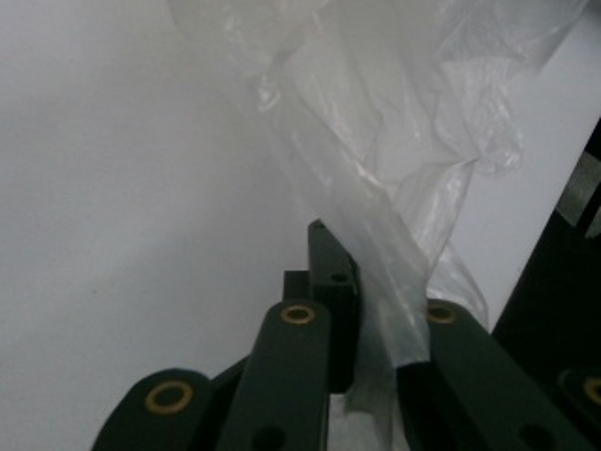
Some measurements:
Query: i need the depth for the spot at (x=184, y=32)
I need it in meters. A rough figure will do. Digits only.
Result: 0.17
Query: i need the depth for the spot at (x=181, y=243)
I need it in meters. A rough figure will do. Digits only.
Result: 0.13
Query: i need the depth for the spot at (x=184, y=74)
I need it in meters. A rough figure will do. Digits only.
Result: 0.16
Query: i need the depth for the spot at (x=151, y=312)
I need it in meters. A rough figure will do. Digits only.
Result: 0.12
